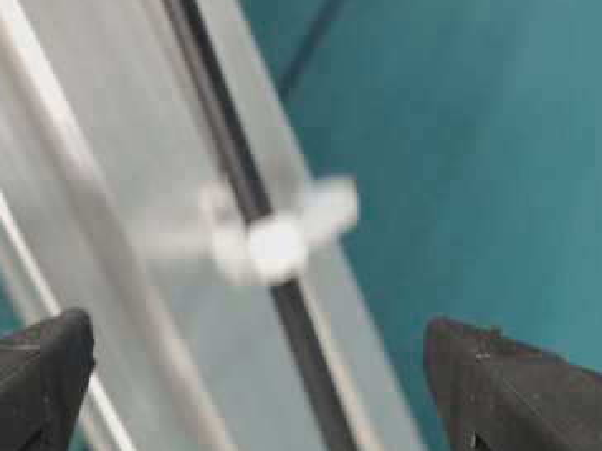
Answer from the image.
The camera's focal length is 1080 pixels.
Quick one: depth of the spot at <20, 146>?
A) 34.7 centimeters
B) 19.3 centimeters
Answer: B)
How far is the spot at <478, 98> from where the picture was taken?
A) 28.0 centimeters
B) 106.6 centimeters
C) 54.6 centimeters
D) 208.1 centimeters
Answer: A)
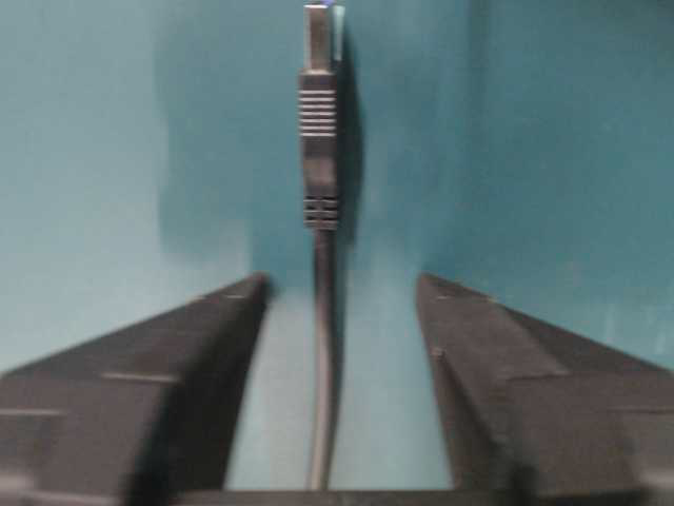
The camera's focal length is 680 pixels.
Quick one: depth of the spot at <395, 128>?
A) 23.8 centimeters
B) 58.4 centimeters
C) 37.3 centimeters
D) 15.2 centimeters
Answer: D)
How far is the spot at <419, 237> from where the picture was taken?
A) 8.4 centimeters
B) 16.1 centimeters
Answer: B)
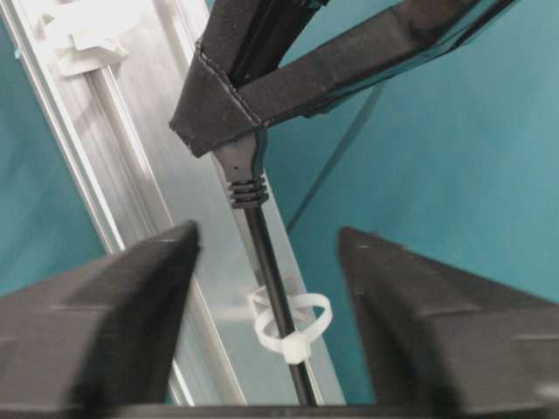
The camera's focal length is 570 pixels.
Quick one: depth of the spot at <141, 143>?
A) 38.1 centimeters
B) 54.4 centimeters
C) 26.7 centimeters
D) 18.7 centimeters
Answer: D)
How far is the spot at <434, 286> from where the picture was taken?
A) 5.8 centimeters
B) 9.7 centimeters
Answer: B)
